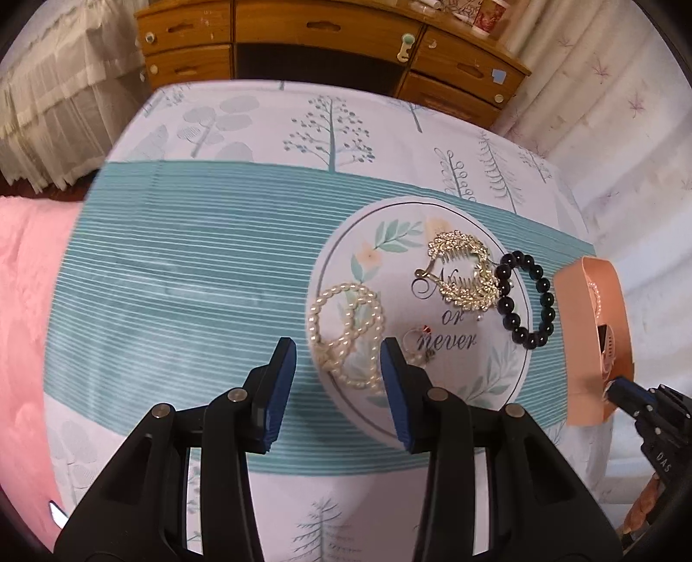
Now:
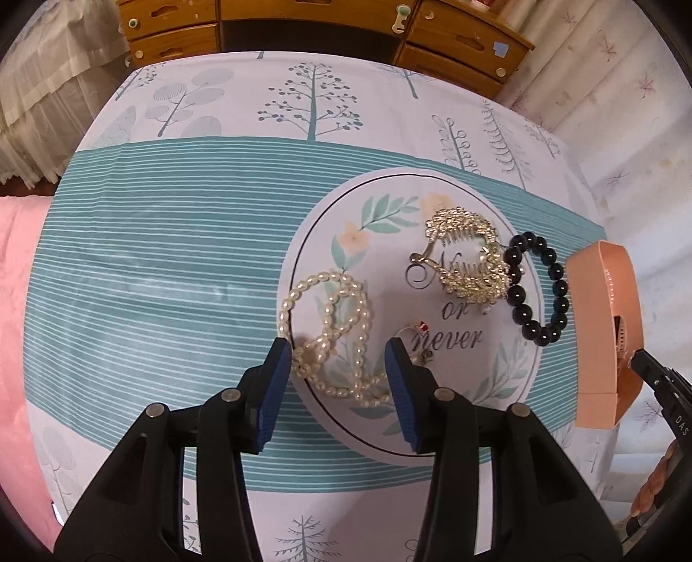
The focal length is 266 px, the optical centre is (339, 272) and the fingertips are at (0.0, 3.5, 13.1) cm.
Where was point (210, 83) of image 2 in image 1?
[238, 110]
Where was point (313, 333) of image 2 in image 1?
[336, 333]
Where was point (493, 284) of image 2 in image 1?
[485, 295]
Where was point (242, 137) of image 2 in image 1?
[272, 164]
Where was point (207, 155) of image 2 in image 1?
[241, 179]
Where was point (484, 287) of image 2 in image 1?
[477, 297]
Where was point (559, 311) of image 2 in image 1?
[545, 320]
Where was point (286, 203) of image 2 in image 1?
[312, 225]
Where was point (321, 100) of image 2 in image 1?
[339, 133]
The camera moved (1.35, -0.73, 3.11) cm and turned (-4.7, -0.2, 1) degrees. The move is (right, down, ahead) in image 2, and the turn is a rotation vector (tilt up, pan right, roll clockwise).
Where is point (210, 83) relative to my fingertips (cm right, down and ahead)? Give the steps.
Match in image 1: (238, 110)
Lens distortion: too large to triangulate
Depth by eye ≈ 18.6 cm
Right of the camera ≈ -12.4 cm
Down from the camera ≈ -18.3 cm
Offset = (right, down, depth) − fingertips = (-12.4, -18.3, 18.6) − (0.0, 3.5, 13.1) = (-12.4, -21.8, 5.5) cm
Between the fingers? no
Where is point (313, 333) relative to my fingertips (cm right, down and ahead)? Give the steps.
Match in image 1: (336, 333)
Lens distortion: small
Corrected for the turn = (336, 333) rotated by (4.7, 0.2, -1) degrees = (338, 310)
Shift in x = 338 − 313 = 25 px
Pixels from centre = 338 − 339 = -1 px
Depth = (focal length × move right − pixels from centre × move ahead) ÷ shift = (266 × 1.35 − (-1) × 3.11) ÷ 25 = (359.1 − (-3.11)) ÷ 25 = 362.21 ÷ 25 = 14.5 cm
Right of the camera = (x − centre x) × depth ÷ focal length = (313 − 339) × 14.5 ÷ 266 = -1.4 cm
Down from the camera = (y − centre y) × depth ÷ focal length = (333 − 272) × 14.5 ÷ 266 = 3.3 cm
Offset = (right, down, depth) − fingertips = (-1.4, 3.3, 14.5) − (0.0, 3.5, 13.1) = (-1.4, -0.2, 1.4) cm
Between the fingers? maybe
